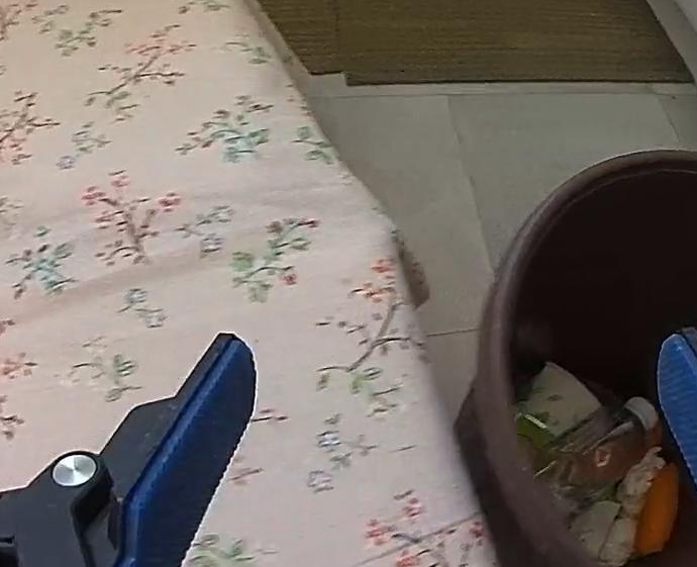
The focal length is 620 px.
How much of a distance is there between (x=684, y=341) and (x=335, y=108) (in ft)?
2.024

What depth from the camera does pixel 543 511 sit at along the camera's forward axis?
8.62 inches

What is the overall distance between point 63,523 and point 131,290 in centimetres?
22.8

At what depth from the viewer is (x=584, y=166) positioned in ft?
2.166

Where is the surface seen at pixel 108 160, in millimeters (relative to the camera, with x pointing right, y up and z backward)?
(-134, 62, -321)

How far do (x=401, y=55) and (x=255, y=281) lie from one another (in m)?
0.520

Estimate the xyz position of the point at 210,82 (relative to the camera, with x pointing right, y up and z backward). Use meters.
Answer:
(-0.085, 0.115, -0.349)

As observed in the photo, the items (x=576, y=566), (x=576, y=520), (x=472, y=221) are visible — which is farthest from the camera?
(x=472, y=221)

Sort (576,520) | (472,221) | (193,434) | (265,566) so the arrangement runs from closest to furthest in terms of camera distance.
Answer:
(193,434) → (265,566) → (576,520) → (472,221)

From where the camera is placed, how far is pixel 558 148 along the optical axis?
670 millimetres

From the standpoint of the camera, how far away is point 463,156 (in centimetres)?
65.6

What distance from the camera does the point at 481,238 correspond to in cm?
61.1

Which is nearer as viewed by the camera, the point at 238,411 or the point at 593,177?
the point at 238,411

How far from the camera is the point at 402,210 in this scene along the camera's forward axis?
0.623 m

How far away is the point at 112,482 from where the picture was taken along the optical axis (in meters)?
0.082

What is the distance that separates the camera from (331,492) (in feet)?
0.824

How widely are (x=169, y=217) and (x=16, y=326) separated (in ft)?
0.319

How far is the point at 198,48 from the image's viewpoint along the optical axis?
36.3cm

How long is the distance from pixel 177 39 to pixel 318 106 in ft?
1.064

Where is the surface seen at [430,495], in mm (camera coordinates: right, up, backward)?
(32, -91, -252)

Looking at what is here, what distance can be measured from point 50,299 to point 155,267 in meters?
0.057

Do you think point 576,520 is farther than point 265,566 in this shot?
Yes

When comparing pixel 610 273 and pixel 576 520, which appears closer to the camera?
pixel 610 273
